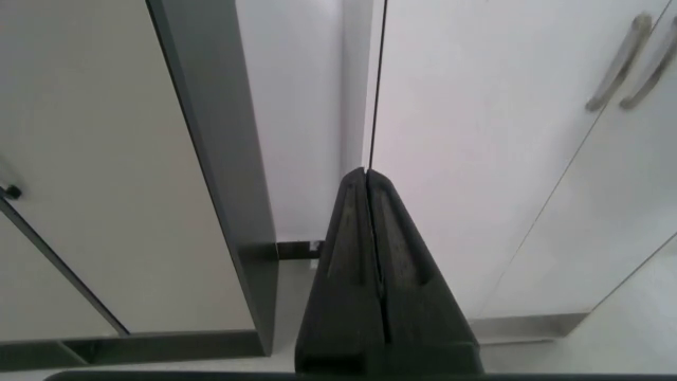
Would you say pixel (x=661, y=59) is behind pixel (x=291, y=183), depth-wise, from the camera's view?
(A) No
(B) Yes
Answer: A
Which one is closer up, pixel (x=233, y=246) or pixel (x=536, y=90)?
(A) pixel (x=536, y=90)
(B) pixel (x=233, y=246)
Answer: A
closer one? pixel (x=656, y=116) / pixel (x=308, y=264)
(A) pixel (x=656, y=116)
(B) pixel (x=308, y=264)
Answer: A
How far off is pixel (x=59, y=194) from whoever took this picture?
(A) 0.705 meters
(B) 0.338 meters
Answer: B
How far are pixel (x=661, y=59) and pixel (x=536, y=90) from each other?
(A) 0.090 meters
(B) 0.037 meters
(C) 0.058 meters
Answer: A
